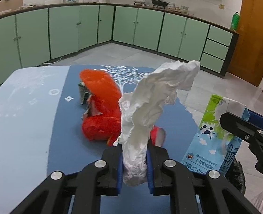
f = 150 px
How far do you reckon the blue table at (16,138) is from the crumpled white paper towel at (153,103)?
[1] 29 centimetres [2] 53 centimetres
1
Which has the larger distance to the camera, the carton at (211,138) or the surface at (64,49)?
[1] the surface at (64,49) [2] the carton at (211,138)
1
Now determine: the crumpled white paper towel at (153,103) or the blue table at (16,138), which is farther from the camera?
[1] the crumpled white paper towel [2] the blue table
2
Distance of the surface at (101,185) from the lens?
[1] 6 centimetres [2] 3 centimetres
1
Report the depth value at the surface at (132,165).
[1] 9 centimetres [2] 18 centimetres [3] 4 centimetres
1
Measured from the camera, is the surface at (176,53) farther than the surface at (180,128)?
[1] Yes [2] No
1
please estimate depth for the surface at (96,51)
[1] 211 centimetres [2] 128 centimetres
1
